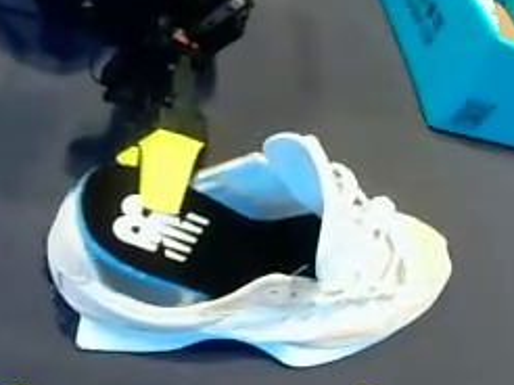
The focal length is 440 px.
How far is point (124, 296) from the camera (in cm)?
22.9
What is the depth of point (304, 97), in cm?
41.6
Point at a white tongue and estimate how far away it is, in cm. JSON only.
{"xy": [297, 157], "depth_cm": 20.2}
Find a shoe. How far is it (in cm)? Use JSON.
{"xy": [278, 258], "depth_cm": 24.0}
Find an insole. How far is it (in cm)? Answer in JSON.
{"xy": [209, 247], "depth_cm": 23.0}
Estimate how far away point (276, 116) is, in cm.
40.2
